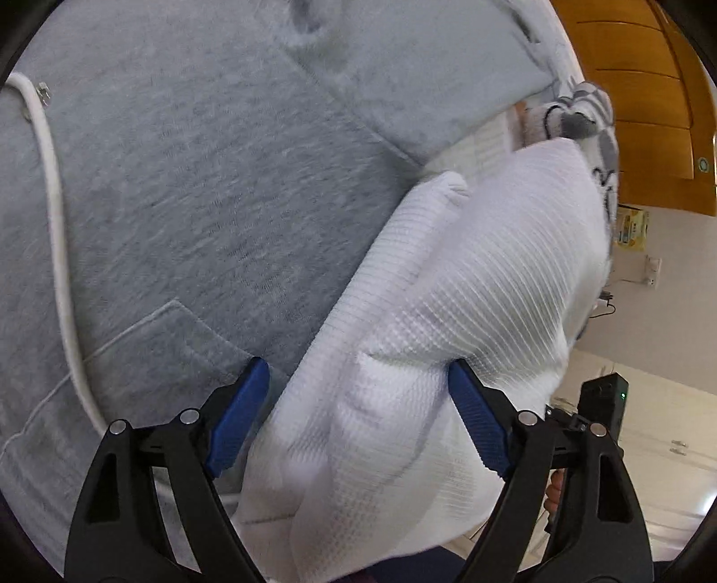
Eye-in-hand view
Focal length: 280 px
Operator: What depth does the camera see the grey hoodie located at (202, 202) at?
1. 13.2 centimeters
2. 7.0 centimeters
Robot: 2
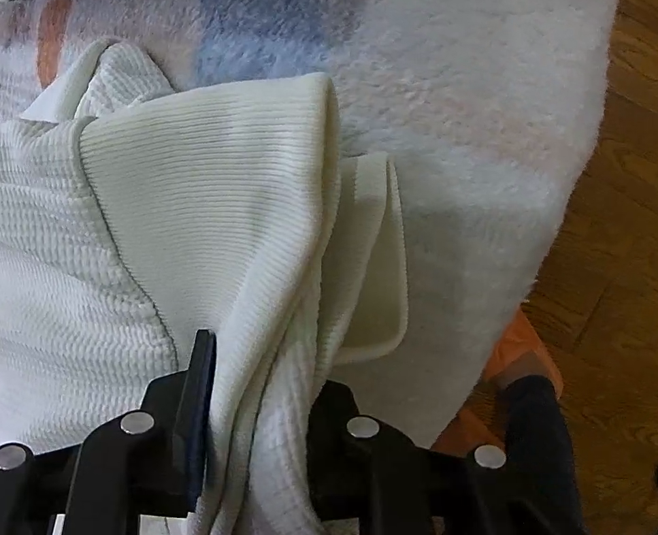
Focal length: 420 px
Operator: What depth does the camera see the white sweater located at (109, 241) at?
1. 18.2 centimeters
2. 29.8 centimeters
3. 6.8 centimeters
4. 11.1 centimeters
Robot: 4
